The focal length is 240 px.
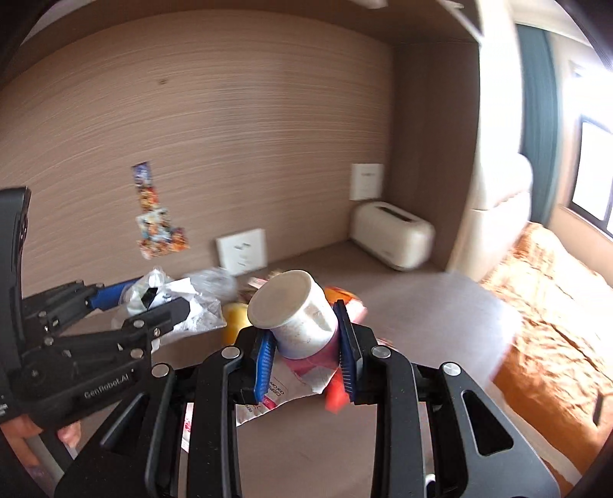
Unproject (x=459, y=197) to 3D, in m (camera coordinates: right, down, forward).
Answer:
(0.300, -0.106, 0.379)

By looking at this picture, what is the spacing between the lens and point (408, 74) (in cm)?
36.7

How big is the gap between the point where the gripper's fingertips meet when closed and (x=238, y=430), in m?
0.190

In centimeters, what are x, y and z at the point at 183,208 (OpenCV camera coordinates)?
(-19.8, -6.9, 34.0)

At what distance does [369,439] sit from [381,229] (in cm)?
37.8

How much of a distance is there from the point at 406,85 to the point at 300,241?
1.407 ft

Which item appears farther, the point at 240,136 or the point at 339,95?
the point at 339,95

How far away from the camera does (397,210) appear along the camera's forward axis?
49.0cm

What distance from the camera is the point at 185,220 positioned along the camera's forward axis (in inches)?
13.79

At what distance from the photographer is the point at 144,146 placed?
10.23 inches

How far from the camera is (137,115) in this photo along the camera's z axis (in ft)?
0.756

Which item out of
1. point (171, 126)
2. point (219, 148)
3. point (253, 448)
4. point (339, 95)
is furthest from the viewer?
point (339, 95)

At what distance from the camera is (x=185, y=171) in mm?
314

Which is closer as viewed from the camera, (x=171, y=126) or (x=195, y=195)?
(x=171, y=126)

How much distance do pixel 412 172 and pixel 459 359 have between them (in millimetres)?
389

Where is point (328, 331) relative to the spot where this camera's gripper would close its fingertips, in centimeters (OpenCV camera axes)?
(0.9, -0.3, -3.4)

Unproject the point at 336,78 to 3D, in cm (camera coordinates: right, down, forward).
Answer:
(5.9, -32.9, 35.6)

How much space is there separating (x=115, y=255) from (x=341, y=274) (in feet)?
1.374

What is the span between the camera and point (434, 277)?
43.3 cm

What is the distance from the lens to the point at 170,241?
352 mm

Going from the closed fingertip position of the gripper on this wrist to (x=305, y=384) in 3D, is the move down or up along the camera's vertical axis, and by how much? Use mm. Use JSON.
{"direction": "down", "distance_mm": 31}

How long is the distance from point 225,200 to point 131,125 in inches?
8.14

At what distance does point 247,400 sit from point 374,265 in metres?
0.438

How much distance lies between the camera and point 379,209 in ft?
1.627

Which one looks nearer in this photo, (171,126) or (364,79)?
(171,126)

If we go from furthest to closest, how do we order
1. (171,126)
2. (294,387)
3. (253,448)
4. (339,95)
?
(339,95), (171,126), (253,448), (294,387)

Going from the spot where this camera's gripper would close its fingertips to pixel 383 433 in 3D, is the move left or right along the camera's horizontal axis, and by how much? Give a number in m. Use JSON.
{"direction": "right", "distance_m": 0.019}
